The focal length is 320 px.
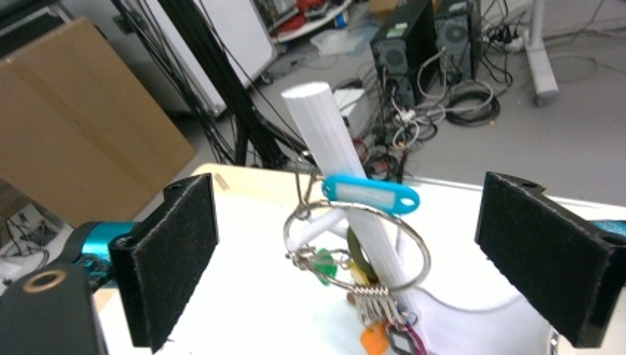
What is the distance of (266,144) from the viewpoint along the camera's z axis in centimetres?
146.1

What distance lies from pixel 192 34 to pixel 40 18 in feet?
3.261

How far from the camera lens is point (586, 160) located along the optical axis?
104.0 centimetres

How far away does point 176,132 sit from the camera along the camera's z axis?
1.945 meters

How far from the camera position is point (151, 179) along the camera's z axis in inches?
73.12

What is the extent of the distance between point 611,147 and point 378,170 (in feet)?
2.510

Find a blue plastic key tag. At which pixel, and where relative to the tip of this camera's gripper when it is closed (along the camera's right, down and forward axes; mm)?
[369, 194], offset (18, 2, 41)

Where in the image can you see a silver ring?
(355, 247)

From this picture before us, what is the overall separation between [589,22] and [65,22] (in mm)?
2506

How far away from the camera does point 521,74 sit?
141.7 cm

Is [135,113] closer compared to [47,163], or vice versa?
[47,163]

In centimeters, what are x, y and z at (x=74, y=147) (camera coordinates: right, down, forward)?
(-114.5, -14.3, 153.0)

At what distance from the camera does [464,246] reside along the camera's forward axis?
0.331 meters

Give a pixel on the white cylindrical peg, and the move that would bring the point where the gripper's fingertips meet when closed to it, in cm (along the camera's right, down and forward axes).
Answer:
(340, 161), offset (0.3, -1.3, 3.0)

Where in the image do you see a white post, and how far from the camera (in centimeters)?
(335, 139), 13.5 centimeters

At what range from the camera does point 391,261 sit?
20.3 cm

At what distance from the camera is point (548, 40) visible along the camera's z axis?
1506 mm

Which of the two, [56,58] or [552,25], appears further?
[552,25]

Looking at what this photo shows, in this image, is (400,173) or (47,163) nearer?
(400,173)

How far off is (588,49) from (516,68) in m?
0.277

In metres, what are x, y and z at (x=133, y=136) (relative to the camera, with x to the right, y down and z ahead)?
(-0.977, -0.218, 1.741)
